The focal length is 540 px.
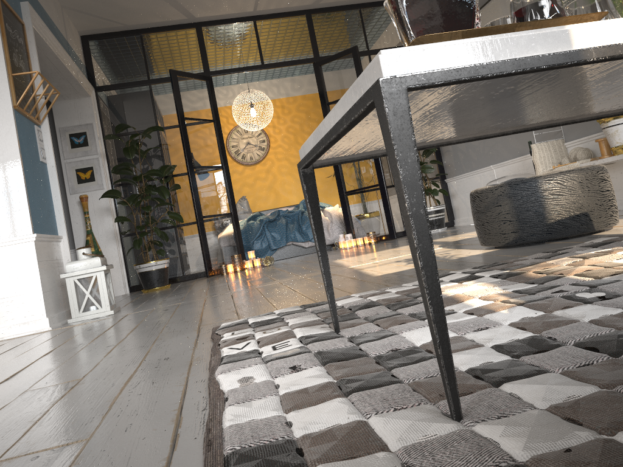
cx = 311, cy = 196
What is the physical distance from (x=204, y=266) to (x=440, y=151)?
3.25m

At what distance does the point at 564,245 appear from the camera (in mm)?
2446

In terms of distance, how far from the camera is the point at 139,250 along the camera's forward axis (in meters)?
6.09

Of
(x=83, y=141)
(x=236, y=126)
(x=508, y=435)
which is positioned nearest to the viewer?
(x=508, y=435)

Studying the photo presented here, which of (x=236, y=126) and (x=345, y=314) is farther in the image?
(x=236, y=126)

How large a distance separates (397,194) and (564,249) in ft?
5.52

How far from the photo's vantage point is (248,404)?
35.7 inches

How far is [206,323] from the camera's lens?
2.21 meters

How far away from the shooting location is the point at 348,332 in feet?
4.40

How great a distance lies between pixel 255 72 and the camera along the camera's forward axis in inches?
342

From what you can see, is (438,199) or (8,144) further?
(438,199)

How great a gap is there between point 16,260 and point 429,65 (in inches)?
129

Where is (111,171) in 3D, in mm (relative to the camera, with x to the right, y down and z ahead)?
(-2273, -283, 6104)

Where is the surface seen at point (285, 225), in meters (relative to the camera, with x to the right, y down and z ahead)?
(-0.34, 0.37, 6.86)

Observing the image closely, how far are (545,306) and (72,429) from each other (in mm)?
1021

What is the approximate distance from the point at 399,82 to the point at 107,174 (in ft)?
19.3

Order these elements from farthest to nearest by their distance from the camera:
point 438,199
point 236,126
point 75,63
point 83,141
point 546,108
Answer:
1. point 236,126
2. point 438,199
3. point 83,141
4. point 75,63
5. point 546,108

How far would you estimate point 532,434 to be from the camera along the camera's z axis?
603 millimetres

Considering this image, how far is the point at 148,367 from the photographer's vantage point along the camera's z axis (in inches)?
59.6

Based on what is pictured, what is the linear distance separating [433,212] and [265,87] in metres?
4.30

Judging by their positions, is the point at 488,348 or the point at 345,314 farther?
the point at 345,314

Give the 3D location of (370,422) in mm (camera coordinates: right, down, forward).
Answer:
(80, 308, 734)

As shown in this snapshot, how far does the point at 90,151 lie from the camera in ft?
19.5
